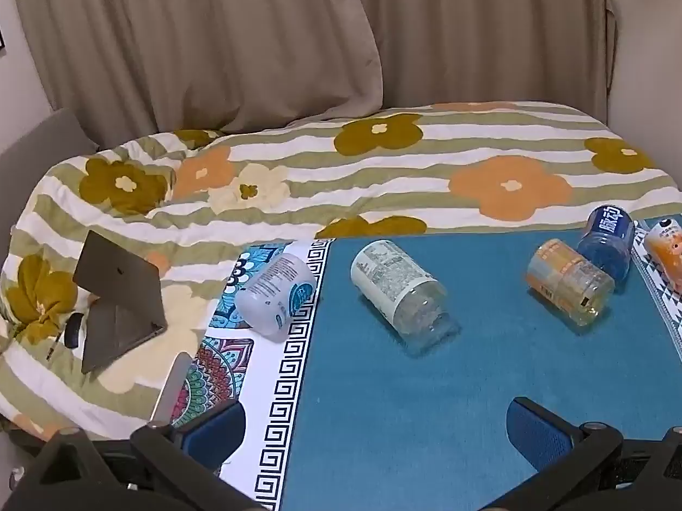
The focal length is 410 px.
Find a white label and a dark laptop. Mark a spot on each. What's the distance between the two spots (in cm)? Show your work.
White label: at (384, 273), depth ≈ 39.1 cm
Dark laptop: at (130, 300), depth ≈ 70.6 cm
Difference across the image ≈ 50.0 cm
Depth difference = 70.6 − 39.1 = 31.5 cm
Distance = √(difference across the image² + depth difference²) = √(50.0² + 31.5²) = 59.1 cm
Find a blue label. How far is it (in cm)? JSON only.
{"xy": [608, 219], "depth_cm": 40.5}
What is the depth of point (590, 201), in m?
0.819
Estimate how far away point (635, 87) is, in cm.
103.9
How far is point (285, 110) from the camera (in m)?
1.396
